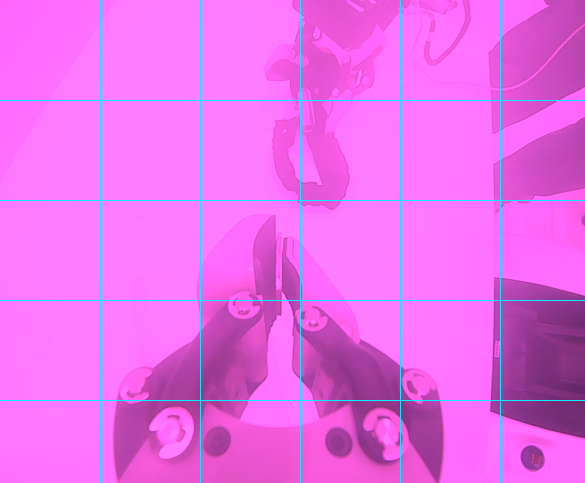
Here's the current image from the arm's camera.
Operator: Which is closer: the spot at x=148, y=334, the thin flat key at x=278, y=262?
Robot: thin flat key at x=278, y=262
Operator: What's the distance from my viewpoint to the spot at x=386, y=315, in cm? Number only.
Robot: 31.3
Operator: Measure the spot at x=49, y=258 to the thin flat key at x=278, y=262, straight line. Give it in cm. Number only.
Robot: 31.2
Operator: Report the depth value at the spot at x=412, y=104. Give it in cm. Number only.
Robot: 40.4
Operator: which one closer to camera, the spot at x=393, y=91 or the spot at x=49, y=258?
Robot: spot at x=49, y=258
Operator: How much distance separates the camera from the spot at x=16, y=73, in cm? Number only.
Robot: 107.8
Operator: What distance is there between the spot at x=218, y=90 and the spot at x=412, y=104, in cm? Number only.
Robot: 26.8
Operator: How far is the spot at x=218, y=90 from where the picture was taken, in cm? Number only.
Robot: 38.3
